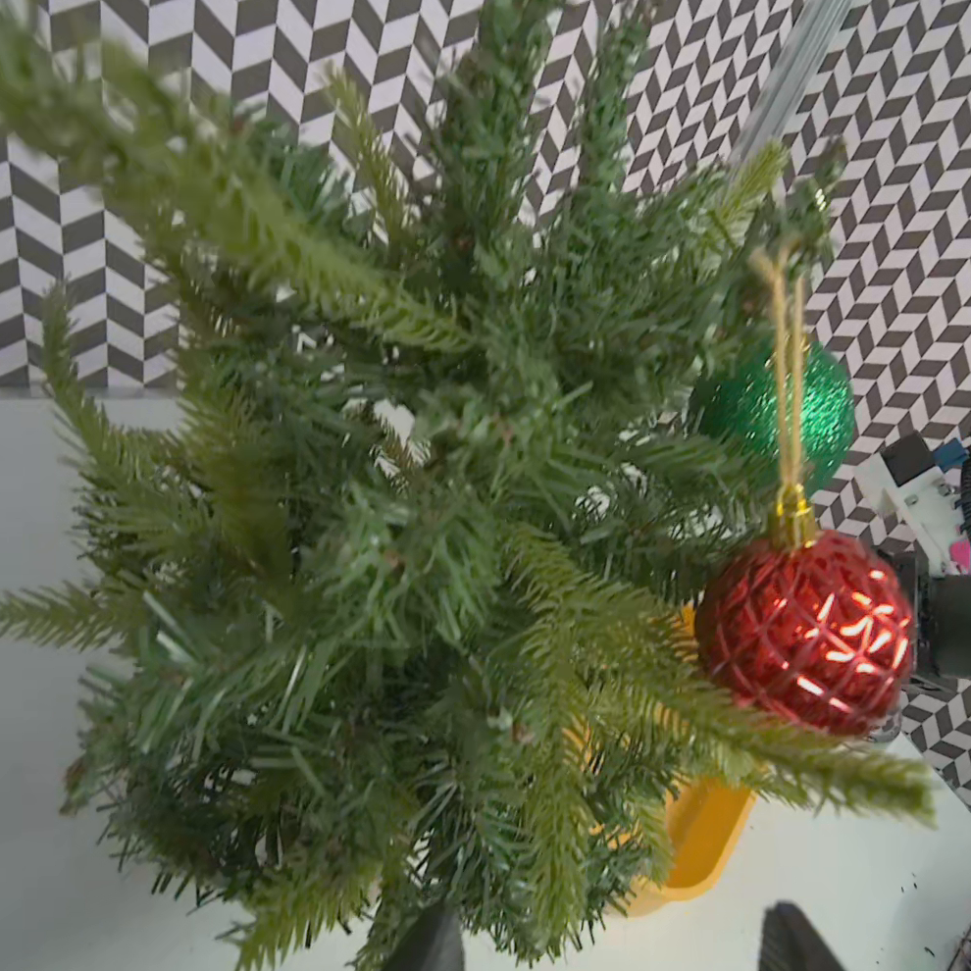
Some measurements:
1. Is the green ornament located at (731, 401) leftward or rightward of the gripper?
Right
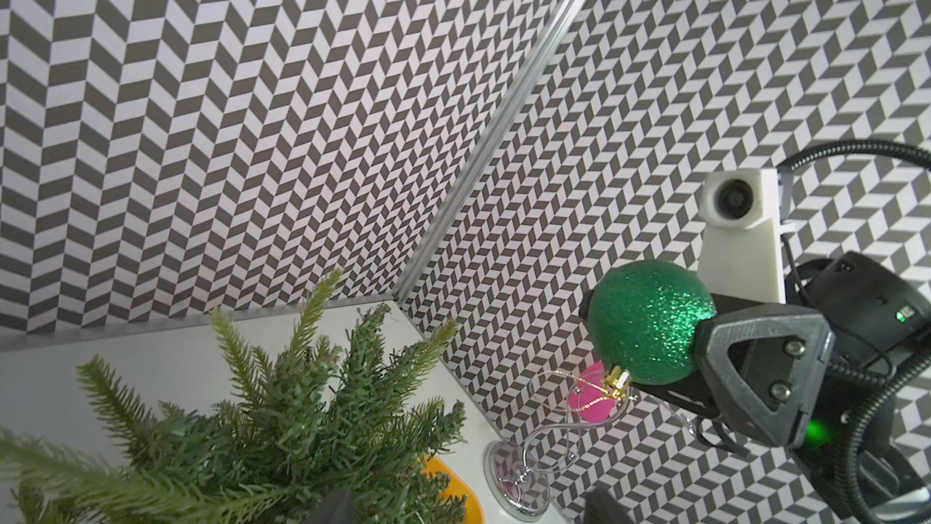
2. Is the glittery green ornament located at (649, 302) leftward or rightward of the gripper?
Right
